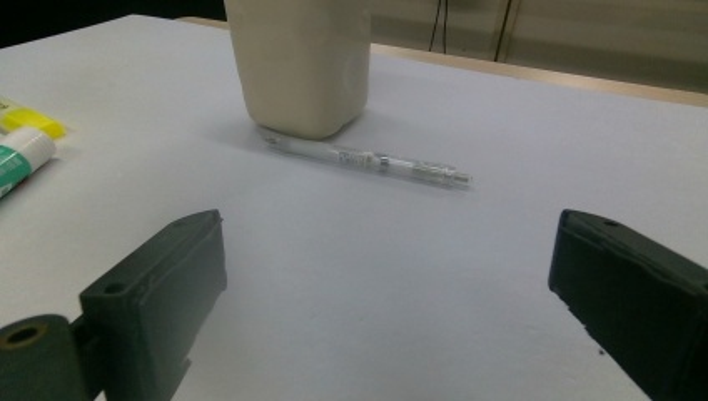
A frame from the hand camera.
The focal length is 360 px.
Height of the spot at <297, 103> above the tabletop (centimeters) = 3.1
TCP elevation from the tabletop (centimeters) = 6.4
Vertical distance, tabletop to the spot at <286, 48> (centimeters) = 6.9
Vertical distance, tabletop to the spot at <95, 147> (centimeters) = 0.0
